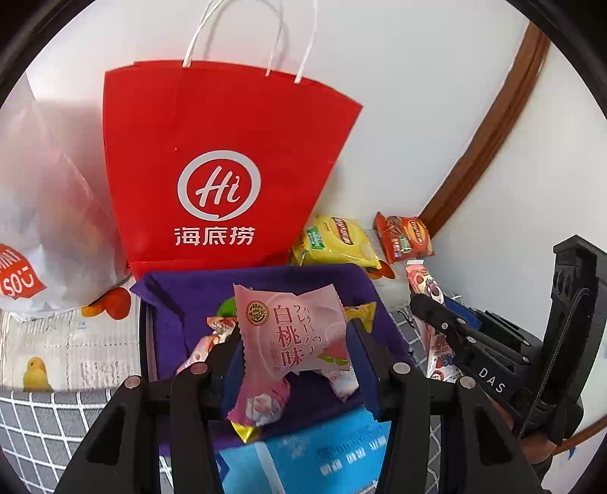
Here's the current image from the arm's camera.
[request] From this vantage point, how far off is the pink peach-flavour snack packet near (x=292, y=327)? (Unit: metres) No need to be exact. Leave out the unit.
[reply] 0.11
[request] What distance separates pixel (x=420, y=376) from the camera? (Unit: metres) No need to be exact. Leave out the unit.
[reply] 0.07
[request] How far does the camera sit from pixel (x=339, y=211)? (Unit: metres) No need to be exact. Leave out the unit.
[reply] 0.47
